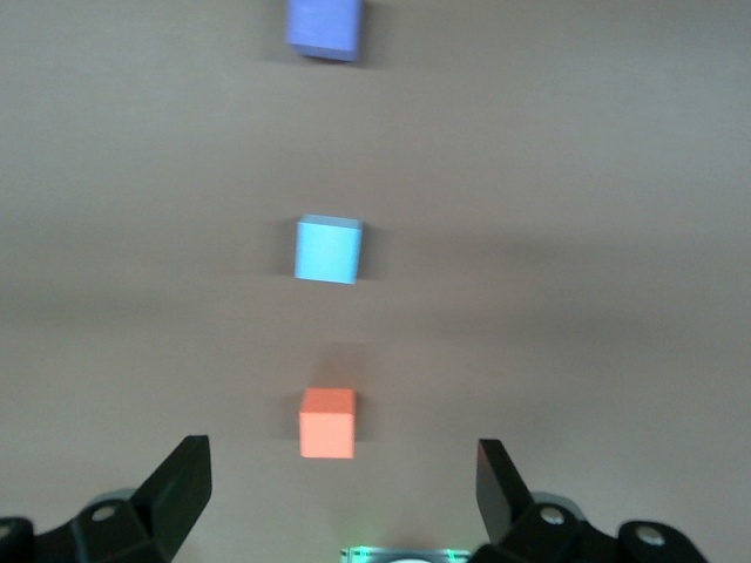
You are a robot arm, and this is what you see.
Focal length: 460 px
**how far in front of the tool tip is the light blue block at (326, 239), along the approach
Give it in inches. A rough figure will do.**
Approximately 13 in

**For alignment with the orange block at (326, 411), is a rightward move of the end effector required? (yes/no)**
No

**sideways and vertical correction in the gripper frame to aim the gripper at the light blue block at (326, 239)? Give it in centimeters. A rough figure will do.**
4 cm left, 7 cm up

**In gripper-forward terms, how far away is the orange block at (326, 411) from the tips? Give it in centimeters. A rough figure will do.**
Approximately 37 cm

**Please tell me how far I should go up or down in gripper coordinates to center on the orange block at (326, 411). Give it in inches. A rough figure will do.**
5 in down

